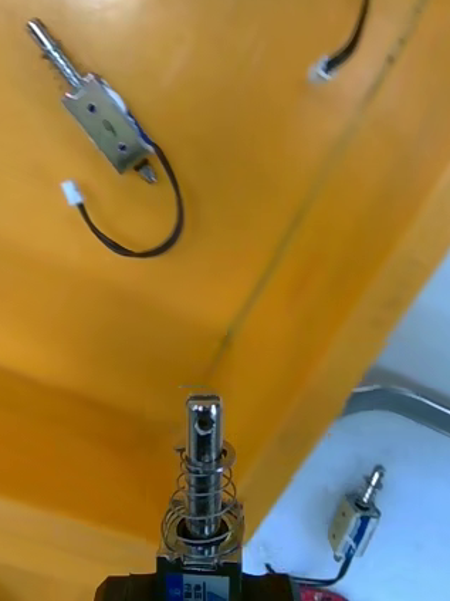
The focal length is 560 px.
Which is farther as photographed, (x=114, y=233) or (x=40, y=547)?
(x=114, y=233)

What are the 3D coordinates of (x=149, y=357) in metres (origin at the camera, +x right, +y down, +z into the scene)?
(-0.032, 0.024, 0.237)

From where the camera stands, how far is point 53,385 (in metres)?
0.237

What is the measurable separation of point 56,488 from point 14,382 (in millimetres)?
56

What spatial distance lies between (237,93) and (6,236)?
10.0 cm

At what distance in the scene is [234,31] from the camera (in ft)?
0.622

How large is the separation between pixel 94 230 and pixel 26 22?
0.072 meters

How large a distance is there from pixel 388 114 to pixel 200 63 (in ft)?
0.214

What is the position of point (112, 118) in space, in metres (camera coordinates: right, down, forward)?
(-0.036, -0.058, 0.180)

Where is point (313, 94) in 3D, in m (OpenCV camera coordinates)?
(0.031, -0.072, 0.201)

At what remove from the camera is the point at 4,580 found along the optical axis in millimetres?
279

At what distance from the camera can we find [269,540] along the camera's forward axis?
28.6 centimetres

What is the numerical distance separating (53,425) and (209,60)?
148 millimetres

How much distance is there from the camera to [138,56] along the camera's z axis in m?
0.189

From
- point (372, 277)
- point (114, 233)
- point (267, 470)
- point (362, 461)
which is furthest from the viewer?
point (362, 461)

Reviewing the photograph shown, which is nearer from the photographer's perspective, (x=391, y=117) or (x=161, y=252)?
(x=391, y=117)

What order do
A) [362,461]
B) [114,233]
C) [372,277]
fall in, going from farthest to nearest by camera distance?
[362,461], [114,233], [372,277]

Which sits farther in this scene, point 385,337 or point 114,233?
point 114,233

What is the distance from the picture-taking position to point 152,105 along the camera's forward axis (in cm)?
19.6

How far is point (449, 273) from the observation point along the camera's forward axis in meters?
0.241

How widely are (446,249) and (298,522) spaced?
0.181m

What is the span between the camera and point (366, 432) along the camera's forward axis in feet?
0.869

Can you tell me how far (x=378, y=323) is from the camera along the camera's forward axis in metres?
0.166
